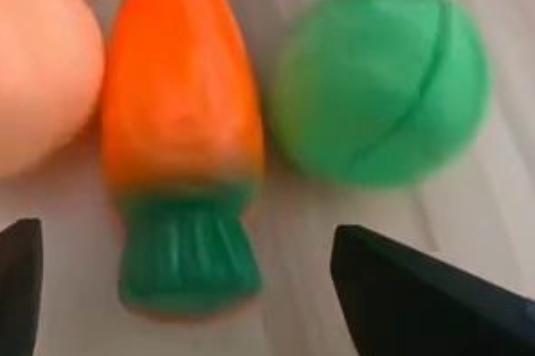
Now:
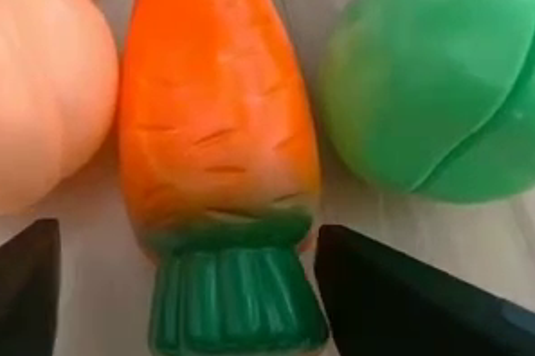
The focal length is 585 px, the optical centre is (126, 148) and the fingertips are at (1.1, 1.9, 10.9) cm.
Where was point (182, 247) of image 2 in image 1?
[151, 208]
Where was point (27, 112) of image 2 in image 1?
[33, 93]
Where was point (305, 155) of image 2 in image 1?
[253, 141]
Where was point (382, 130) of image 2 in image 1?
[316, 126]
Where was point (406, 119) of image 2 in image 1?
[334, 118]
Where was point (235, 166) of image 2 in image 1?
[198, 145]
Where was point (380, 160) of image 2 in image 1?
[313, 151]
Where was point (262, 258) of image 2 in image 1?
[214, 219]
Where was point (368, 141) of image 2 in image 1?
[304, 134]
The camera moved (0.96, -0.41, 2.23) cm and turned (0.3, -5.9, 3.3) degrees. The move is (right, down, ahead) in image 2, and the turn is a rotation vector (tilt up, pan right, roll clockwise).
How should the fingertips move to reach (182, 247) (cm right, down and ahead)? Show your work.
Match in image 1: (151, 208)
Lens distortion: small
With the camera's turn undone = (151, 208) rotated by (-0.3, 5.9, -3.3) degrees = (215, 208)
Shift in y = 208 − 247 = -39 px
Pixels from centre = 208 − 148 = 60 px
Depth = (focal length × move down − pixels from centre × move ahead) / shift = (585 × (-0.41) − 60 × 2.23) / (-39) = (-239.85 − 133.8) / (-39) = -373.65 / (-39) = 9.6 cm
Right of the camera = (x − centre x) × depth / focal length = (182 − 126) × 9.6 / 585 = 0.9 cm
Down from the camera = (y − centre y) × depth / focal length = (247 − 148) × 9.6 / 585 = 1.6 cm
From the fingertips = (right, down, depth) − fingertips = (0.9, 1.6, 9.6) − (1.1, 1.9, 10.9) = (-0.2, -0.3, -1.3) cm
Would the fingertips close on that exact spot? yes
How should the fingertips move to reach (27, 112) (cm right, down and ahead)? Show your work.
Match in image 1: (33, 93)
Lens distortion: small
With the camera's turn undone = (33, 93) rotated by (-0.3, 5.9, -3.3) degrees = (91, 100)
Shift in x = 91 − 27 = 64 px
Pixels from centre = 91 − 126 = -35 px
Depth = (focal length × move right − pixels from centre × move ahead) / shift = (585 × 0.96 − (-35) × 2.23) / 64 = (561.6 − (-78.05)) / 64 = 639.65 / 64 = 10.0 cm
Right of the camera = (x − centre x) × depth / focal length = (27 − 126) × 10.0 / 585 = -1.7 cm
Down from the camera = (y − centre y) × depth / focal length = (112 − 148) × 10.0 / 585 = -0.6 cm
From the fingertips = (right, down, depth) − fingertips = (-1.7, -0.6, 10.0) − (1.1, 1.9, 10.9) = (-2.8, -2.5, -0.9) cm
Would the fingertips close on that exact spot? no
